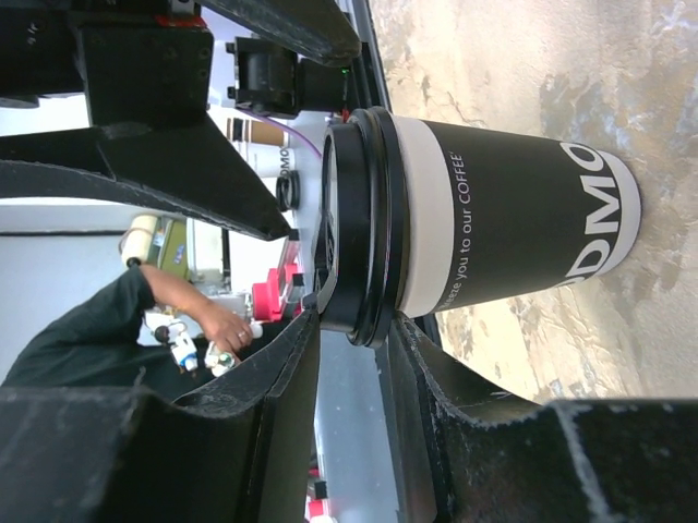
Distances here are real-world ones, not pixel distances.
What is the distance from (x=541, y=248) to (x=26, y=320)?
2.846 m

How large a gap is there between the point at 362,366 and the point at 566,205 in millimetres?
428

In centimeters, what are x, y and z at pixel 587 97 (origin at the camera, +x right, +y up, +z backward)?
(11.0, 8.2, -20.4)

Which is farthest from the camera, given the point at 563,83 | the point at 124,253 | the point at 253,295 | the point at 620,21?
the point at 124,253

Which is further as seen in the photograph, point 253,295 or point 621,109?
point 253,295

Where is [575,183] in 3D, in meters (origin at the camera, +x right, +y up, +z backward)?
(0.084, 0.033, -0.164)

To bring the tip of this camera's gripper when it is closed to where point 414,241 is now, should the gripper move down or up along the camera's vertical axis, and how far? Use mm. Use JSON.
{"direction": "up", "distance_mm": 26}

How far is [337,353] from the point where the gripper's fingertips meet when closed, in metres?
0.536

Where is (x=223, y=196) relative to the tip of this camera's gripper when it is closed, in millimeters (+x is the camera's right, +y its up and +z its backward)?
(-53, 47, -24)

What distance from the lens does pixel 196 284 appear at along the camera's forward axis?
2571 millimetres

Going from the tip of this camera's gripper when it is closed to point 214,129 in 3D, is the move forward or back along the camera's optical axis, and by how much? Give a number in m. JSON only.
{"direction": "forward", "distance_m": 0.046}

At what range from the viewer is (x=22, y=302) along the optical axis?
2.316 metres

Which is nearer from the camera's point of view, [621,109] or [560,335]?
[621,109]

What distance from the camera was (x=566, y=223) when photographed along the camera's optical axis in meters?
0.160

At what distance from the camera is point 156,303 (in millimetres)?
1171

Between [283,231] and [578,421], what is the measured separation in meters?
0.152

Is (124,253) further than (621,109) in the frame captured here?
Yes

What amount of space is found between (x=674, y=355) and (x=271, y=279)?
1075 millimetres

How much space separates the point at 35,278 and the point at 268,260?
51.04 inches

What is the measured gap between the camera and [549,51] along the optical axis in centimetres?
22.6

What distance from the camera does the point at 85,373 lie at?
1.030m

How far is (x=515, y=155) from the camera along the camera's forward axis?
16.0 centimetres

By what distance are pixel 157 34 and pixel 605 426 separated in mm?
190

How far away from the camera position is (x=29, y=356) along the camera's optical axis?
1.048 meters

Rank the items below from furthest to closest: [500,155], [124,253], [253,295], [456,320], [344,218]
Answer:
[124,253] → [253,295] → [456,320] → [500,155] → [344,218]

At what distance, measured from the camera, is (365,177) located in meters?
0.134

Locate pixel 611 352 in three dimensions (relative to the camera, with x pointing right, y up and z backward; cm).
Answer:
(11.8, -3.9, -19.7)
